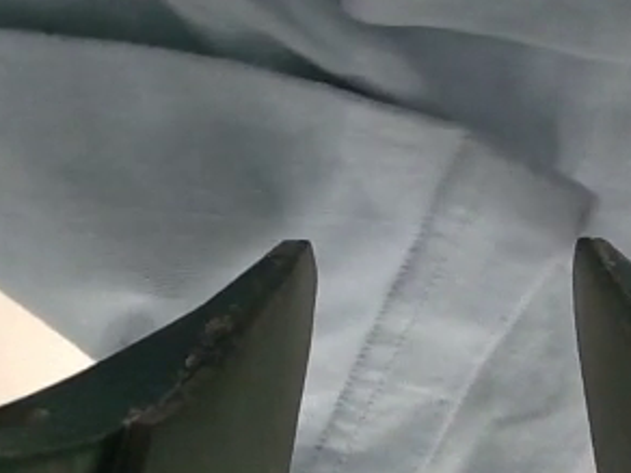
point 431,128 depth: 6 inches.
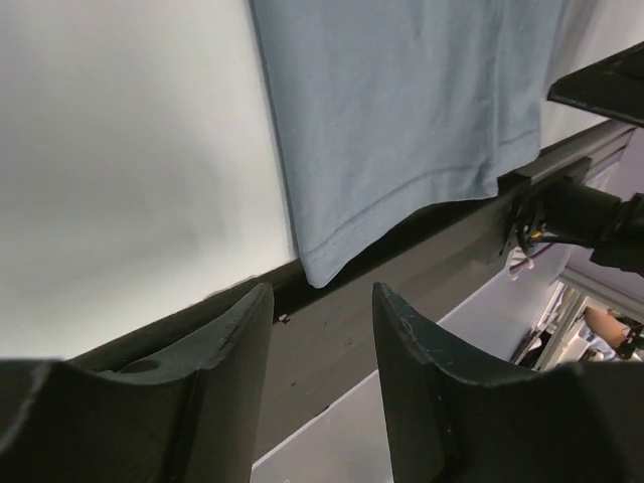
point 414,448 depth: 3 inches.
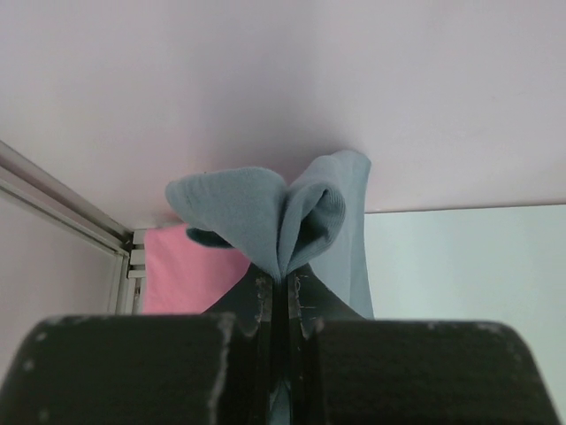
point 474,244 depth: 17 inches.
